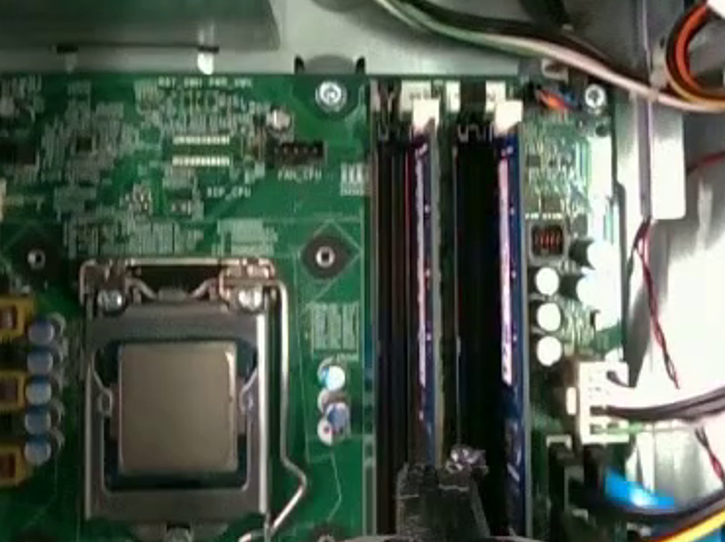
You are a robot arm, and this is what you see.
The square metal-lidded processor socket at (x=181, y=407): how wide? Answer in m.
0.03 meters
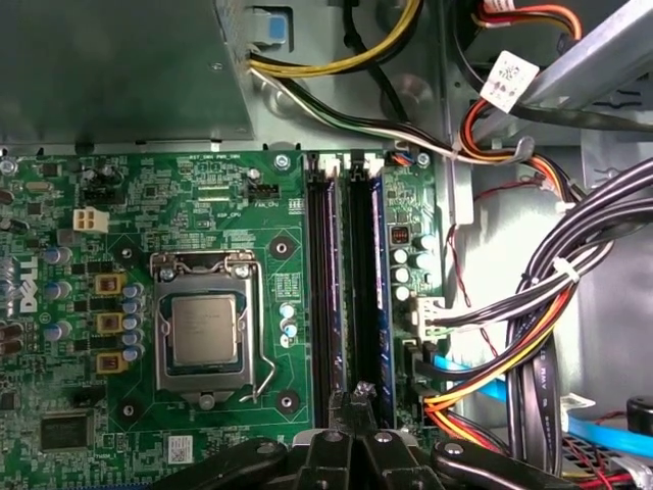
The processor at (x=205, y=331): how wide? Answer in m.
0.03 meters
